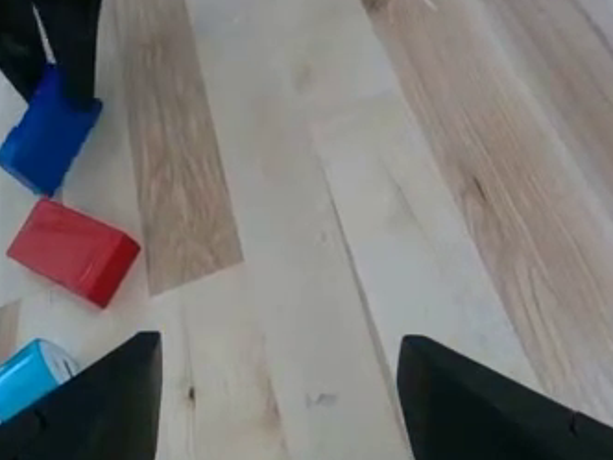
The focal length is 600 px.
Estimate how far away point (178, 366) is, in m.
0.249
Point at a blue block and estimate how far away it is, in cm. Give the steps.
Position in the image: (37, 150)
Opposite edges: (24, 116), (79, 149)
Apparent size = √((79 − 24)² + (149 − 116)²) = 64 px
Real size ≈ 3.3 cm
Depth = focal length × real size ÷ apparent size = 600 × 3.3 ÷ 64 = 30.9 cm
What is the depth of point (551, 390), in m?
0.191
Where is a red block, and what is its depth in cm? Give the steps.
Position in the image: (67, 244)
Opposite edges: (57, 281), (90, 218)
Apparent size = √((90 − 57)² + (281 − 218)²) = 71 px
Real size ≈ 3.3 cm
Depth = focal length × real size ÷ apparent size = 600 × 3.3 ÷ 71 = 27.9 cm
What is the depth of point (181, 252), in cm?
27.3
